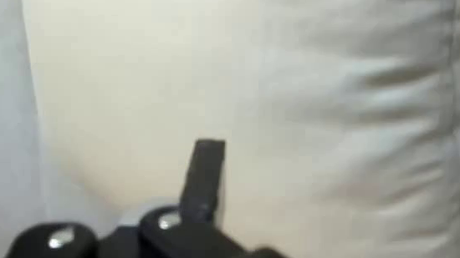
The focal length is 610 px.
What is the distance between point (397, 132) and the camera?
23.8 cm

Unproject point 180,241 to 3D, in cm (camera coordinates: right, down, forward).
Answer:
(-0.9, 2.0, 11.0)

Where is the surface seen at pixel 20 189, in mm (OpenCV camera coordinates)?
(-177, 51, 532)

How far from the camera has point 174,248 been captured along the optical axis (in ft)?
0.355

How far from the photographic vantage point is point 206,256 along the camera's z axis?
103 millimetres

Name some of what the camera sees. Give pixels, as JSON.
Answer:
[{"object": "pillow", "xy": [254, 43]}]

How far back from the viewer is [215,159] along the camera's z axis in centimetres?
14.4

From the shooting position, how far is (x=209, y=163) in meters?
0.142

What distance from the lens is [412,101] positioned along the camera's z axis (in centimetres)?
23.7

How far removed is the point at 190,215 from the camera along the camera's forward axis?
12.0 cm

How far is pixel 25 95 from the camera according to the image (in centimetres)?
49.0
